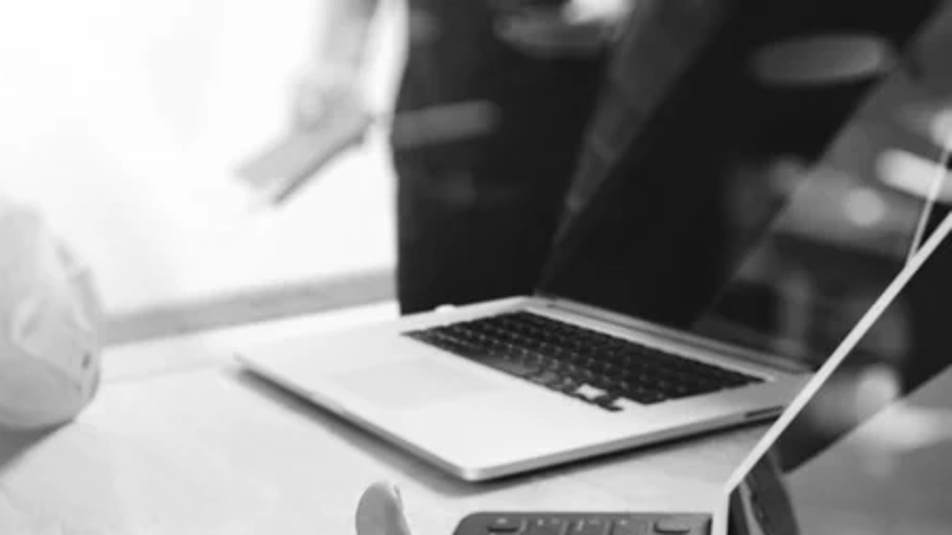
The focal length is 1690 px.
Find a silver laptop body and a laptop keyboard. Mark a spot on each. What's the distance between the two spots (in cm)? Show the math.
Silver laptop body: pixel (506, 402), depth ≈ 101.8 cm
Laptop keyboard: pixel (580, 358), depth ≈ 108.8 cm
Difference across the image ≈ 6.3 cm
Depth difference = 108.8 − 101.8 = 7.0 cm
Total distance = √(difference across the image² + depth difference²) = √(6.3² + 7.0²) = 9.4 cm
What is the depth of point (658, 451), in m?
0.968
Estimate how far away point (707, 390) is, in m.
1.014
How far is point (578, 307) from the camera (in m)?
1.214
